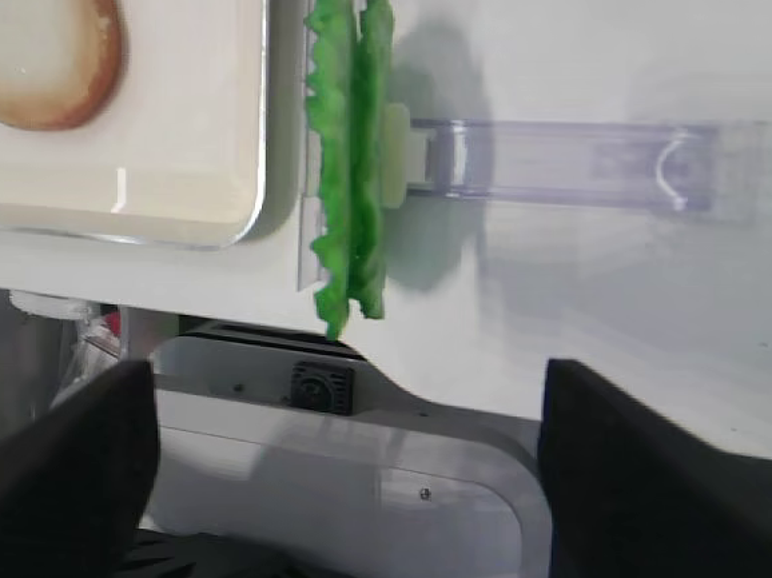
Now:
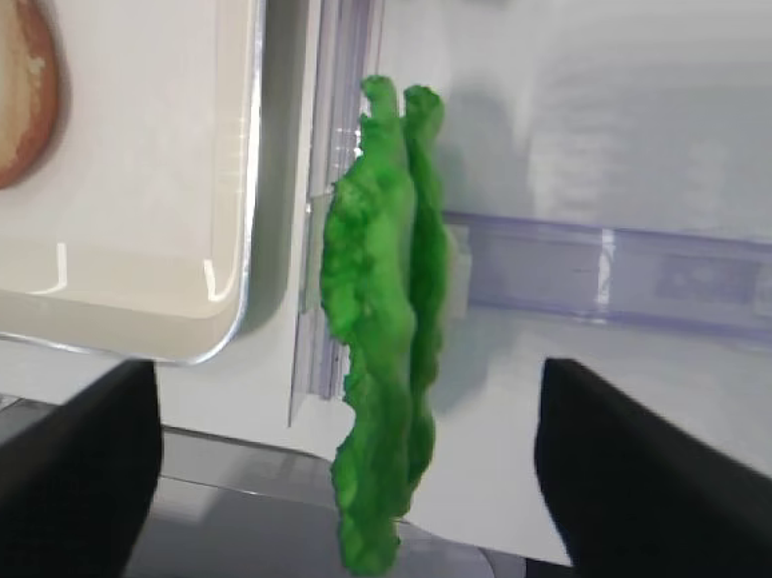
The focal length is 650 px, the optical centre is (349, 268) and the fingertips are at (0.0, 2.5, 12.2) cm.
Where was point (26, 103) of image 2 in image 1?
[95, 52]
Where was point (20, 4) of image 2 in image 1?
out of view
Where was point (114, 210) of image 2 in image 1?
[162, 137]
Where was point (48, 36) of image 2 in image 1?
[112, 1]
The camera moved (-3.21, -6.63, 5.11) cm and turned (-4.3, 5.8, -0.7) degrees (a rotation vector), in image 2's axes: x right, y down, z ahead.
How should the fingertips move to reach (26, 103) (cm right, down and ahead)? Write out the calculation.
Match in image 1: (95, 52)
Lens distortion: small
With the camera's turn undone = (95, 52) rotated by (4.3, -5.8, 0.7) degrees = (10, -19)
Disparity in y = -19 - 103 = -122 px
Pixels from centre = -19 - 268 = -287 px
Depth = (focal length × move down - pixels from centre × move ahead) / disparity = (650 × (-6.63) - (-287) × 5.11) / (-122) = (-4309.5 - (-1466.57)) / (-122) = -2842.93 / (-122) = 23.3 cm
Right of the camera = (x - centre x) × depth / focal length = (26 - 349) × 23.3 / 650 = -11.6 cm
Down from the camera = (y - centre y) × depth / focal length = (103 - 268) × 23.3 / 650 = -5.9 cm
From the fingertips = (right, down, depth) - fingertips = (-11.6, -5.9, 23.3) - (0.0, 2.5, 12.2) = (-11.6, -8.4, 11.1) cm
Would closing now pinch that exact spot? no
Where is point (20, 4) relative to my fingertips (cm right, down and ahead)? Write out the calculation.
Match in image 1: out of view, so can't triangulate
Depth ≈ 23.3 cm
Right of the camera ≈ -11.7 cm
Down from the camera ≈ -9.3 cm
From the fingertips = (right, down, depth) - fingertips = (-11.7, -9.3, 23.3) - (0.0, 2.5, 12.2) = (-11.7, -11.8, 11.1) cm
Would closing now pinch that exact spot? no
